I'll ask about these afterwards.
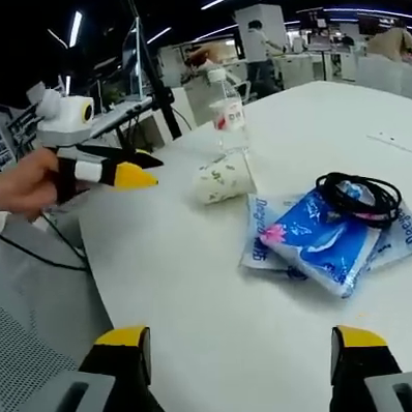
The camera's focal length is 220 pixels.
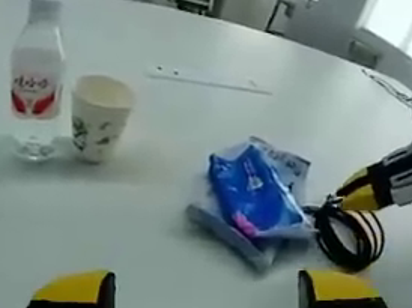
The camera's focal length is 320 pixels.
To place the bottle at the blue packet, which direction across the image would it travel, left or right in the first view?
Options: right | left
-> right
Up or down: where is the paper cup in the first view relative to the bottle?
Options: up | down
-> down
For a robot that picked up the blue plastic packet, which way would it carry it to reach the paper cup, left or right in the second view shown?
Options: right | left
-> left
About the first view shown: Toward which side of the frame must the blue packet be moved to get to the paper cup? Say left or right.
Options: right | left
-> left
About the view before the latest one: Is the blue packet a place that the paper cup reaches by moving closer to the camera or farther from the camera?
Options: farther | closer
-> closer
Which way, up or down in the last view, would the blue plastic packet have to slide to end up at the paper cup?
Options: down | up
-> up
